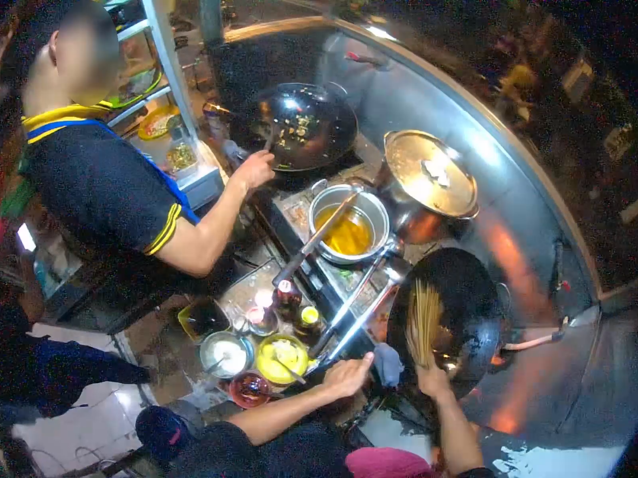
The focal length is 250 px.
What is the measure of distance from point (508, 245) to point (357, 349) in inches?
26.69

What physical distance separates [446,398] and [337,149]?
892mm

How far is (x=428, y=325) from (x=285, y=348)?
16.97 inches

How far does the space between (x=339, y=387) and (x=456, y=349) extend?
18.87 inches

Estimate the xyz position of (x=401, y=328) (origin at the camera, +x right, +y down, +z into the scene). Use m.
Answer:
(0.247, 0.264, 0.665)

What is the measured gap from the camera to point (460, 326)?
0.683 metres

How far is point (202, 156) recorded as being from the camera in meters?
0.810

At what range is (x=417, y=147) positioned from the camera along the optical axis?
2.207 feet

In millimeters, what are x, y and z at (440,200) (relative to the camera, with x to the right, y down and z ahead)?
(349, -111, 634)

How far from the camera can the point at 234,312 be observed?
0.666m

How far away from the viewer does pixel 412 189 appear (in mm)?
624

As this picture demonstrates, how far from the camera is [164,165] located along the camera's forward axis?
0.740 metres

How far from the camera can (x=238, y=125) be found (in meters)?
1.173

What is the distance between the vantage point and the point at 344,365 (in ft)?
1.516

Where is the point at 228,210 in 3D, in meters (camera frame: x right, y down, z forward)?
(-0.183, -0.060, 0.473)

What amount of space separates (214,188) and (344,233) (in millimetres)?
522

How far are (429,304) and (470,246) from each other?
0.296m

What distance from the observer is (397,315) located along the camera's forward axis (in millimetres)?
680
